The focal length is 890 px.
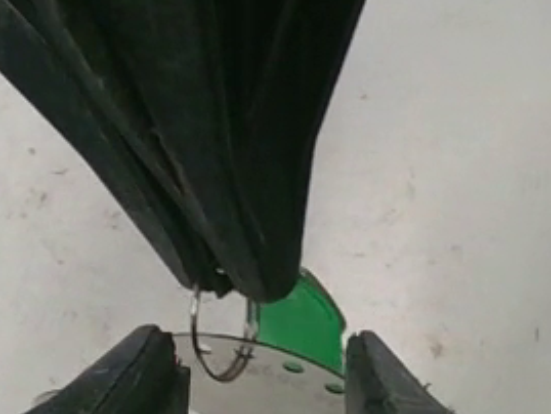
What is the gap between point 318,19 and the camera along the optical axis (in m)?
0.142

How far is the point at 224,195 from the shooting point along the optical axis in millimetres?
132

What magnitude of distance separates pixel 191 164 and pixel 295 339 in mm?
51

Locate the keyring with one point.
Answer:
[279, 408]

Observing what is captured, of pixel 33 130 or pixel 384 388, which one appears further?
pixel 33 130

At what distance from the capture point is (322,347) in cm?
16.8

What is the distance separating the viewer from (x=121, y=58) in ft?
0.381

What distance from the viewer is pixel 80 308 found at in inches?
16.86

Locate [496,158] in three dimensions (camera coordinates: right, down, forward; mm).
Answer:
(111, -24, 445)

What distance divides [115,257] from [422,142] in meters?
0.168

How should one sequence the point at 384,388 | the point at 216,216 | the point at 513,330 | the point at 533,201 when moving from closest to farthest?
the point at 384,388
the point at 216,216
the point at 513,330
the point at 533,201

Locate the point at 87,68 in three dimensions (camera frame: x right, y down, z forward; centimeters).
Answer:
(-2.4, -1.8, 11.6)

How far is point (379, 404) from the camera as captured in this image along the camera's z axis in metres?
0.105

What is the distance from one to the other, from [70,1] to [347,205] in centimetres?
34.2

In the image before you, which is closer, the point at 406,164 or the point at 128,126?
the point at 128,126

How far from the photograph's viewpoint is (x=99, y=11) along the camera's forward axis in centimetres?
10.9

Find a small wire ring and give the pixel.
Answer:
(224,345)

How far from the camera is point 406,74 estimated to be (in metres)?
0.499
